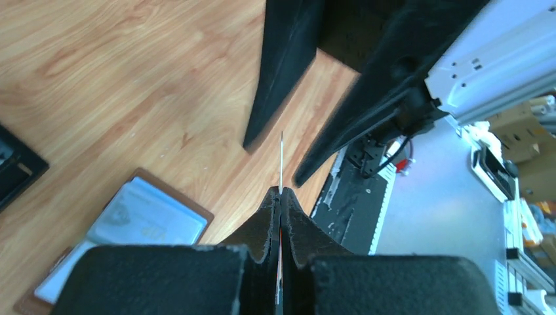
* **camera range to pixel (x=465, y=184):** 0.683 meters
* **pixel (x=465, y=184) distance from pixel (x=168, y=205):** 0.679 meters
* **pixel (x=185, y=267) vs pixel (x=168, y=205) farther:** pixel (x=168, y=205)
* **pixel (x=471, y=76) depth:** 0.388 meters
